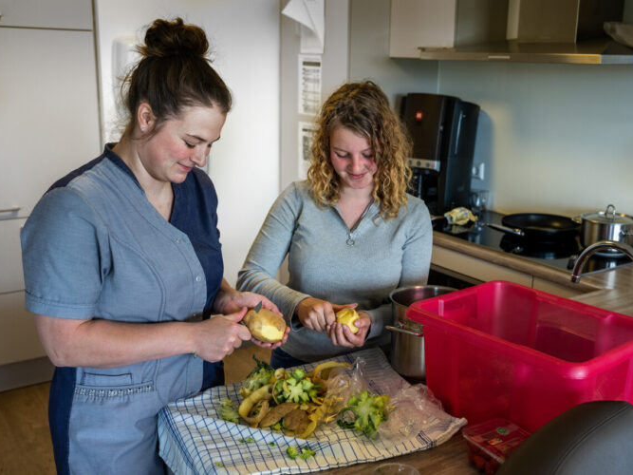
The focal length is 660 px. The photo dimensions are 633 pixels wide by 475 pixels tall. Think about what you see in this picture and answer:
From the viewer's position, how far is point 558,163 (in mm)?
2906

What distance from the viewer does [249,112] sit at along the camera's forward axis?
3513 mm

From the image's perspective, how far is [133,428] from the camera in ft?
4.33

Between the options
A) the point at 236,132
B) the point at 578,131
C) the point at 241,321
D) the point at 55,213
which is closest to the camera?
the point at 55,213

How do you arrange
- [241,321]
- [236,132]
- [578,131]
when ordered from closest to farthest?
1. [241,321]
2. [578,131]
3. [236,132]

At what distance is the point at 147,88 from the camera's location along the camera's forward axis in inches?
50.7

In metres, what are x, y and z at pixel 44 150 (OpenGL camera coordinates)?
(-1.21, 0.39, -2.97)

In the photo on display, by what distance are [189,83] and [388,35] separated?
6.81 feet

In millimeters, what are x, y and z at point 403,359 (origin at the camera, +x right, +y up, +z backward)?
(192, -269, -1457)

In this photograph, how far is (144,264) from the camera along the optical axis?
1.30 meters

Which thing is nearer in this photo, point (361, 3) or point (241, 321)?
point (241, 321)

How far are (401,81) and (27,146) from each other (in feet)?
5.77

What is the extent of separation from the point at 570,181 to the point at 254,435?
7.05ft

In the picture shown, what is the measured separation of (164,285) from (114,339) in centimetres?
15

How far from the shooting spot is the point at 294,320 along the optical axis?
1.62m

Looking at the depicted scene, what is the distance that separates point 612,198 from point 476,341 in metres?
1.82

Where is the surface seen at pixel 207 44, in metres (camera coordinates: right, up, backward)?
(-0.22, 0.40, -1.37)

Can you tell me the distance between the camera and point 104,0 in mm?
3003

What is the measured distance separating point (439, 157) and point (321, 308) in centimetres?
177

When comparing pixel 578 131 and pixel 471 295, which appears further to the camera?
pixel 578 131

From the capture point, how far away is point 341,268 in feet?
5.74

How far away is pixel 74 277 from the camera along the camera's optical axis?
3.94 feet

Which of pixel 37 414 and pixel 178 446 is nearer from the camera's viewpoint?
pixel 178 446
